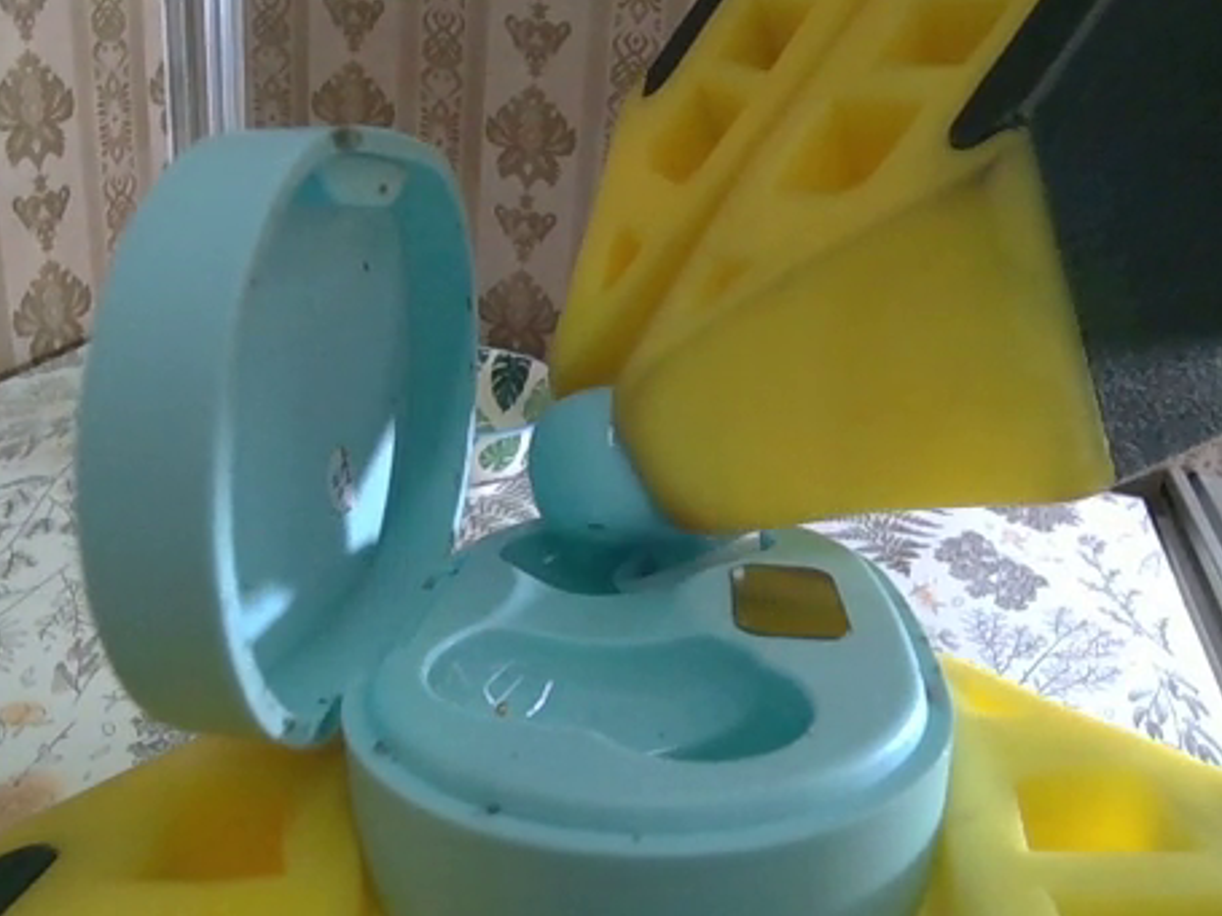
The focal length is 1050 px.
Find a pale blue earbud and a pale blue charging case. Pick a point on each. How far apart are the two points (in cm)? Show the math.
Pale blue earbud: at (592, 471), depth: about 8.8 cm
Pale blue charging case: at (659, 766), depth: about 5.6 cm
Offset across the image: about 1.3 cm
Depth offset = 8.8 - 5.6 = 3.2 cm
Distance = sqrt(offset across the image^2 + depth offset^2) = sqrt(1.3^2 + 3.2^2) = 3.5 cm
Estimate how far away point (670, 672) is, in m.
0.074
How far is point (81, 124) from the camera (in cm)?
70.2
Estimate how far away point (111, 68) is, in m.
0.718
